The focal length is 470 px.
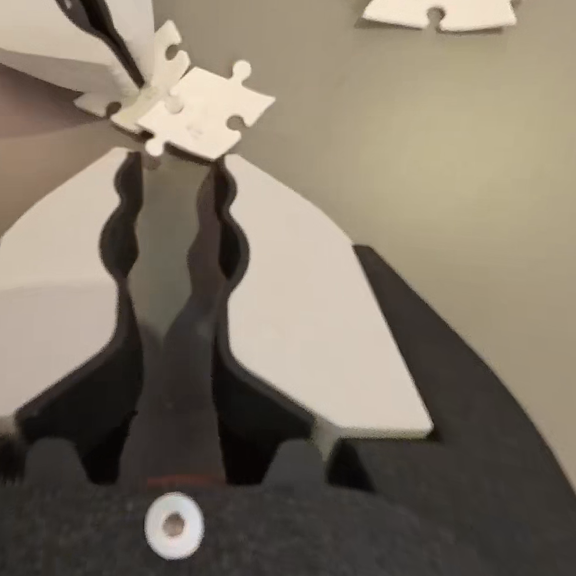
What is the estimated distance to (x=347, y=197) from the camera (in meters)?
0.143

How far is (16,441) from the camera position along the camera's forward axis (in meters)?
0.060

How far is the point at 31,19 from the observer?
9.5cm

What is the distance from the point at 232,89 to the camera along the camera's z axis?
138mm

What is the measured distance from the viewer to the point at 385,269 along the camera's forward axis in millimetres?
95

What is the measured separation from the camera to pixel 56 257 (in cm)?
8.2

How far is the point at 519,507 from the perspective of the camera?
0.224 ft

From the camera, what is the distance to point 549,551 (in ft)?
0.214
